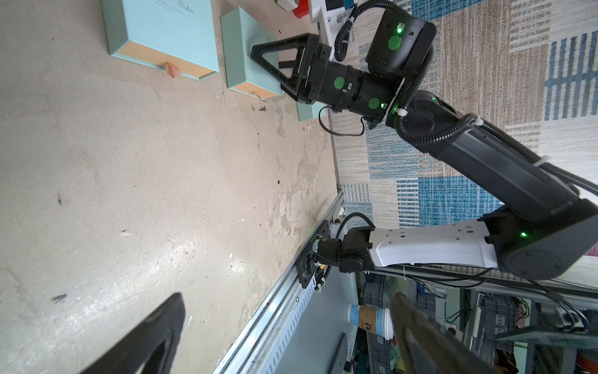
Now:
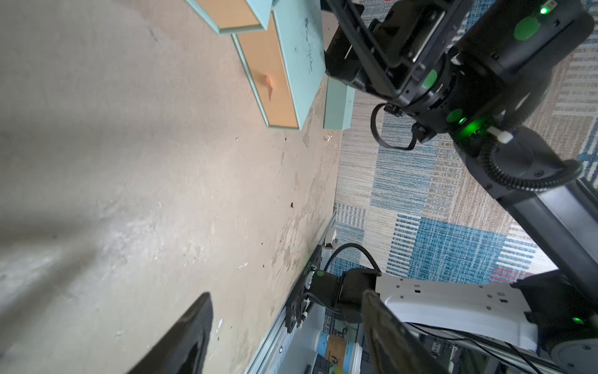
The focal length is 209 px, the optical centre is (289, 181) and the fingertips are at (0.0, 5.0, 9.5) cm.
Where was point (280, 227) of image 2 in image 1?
[270, 197]
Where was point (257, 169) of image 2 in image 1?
[237, 156]
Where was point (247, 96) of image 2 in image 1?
[218, 111]
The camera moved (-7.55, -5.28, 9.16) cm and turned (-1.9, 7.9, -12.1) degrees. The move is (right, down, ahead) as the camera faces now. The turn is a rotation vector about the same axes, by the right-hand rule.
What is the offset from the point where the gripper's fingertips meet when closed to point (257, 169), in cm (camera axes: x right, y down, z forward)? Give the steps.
In image 1: (237, 156)
Lens distortion: small
Without the rotation = (237, 156) rotated by (1.9, -7.9, 12.1) degrees = (213, 134)
Disparity in x = 213 − 257 = -44 px
Pixels from centre = 213 − 289 = -76 px
Depth = (focal length × move right − pixels from centre × move ahead) ÷ disparity = (209 × (-7.55) − (-76) × 9.16) ÷ (-44) = (-1577.95 − (-696.16)) ÷ (-44) = -881.79 ÷ (-44) = 20.0 cm
Right of the camera ≈ -3.1 cm
Down from the camera ≈ -1.0 cm
From the fingertips = (right, down, depth) − fingertips = (-3.1, -1.0, 20.0) − (0.0, 5.0, 9.5) = (-3.1, -6.0, 10.5) cm
Is that point where the fingertips would close? no
